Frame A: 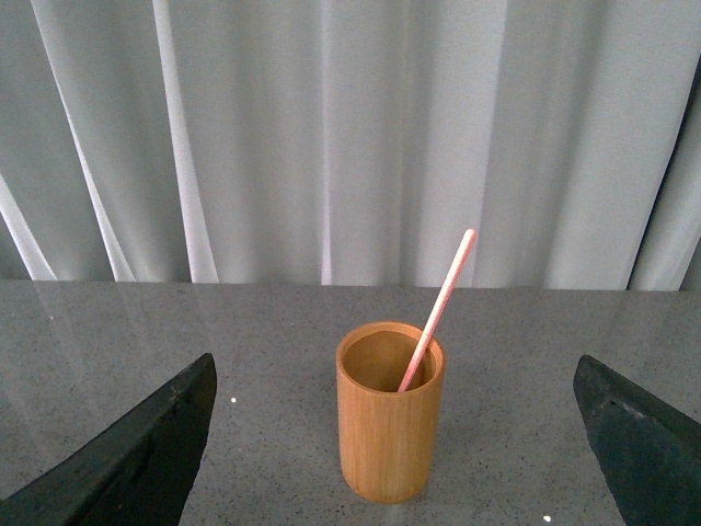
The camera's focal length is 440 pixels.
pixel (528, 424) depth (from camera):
431 mm.
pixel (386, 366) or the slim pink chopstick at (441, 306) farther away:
Pixel (386, 366).
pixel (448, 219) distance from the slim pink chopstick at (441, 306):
302 mm.
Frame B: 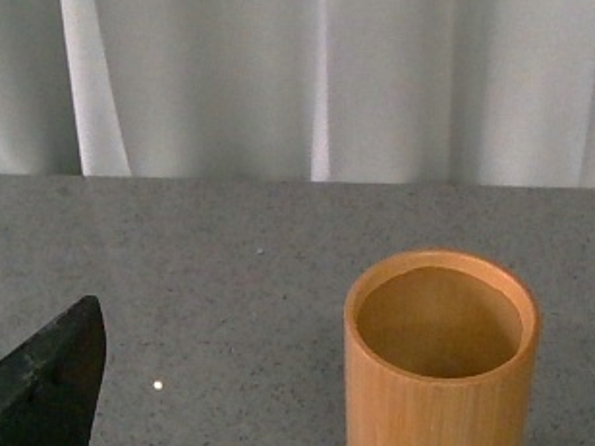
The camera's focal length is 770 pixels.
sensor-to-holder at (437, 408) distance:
306 mm.
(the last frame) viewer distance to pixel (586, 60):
558 mm.
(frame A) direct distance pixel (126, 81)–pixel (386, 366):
473 mm.
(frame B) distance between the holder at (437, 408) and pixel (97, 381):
225 mm.
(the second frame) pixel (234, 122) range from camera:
673 mm.
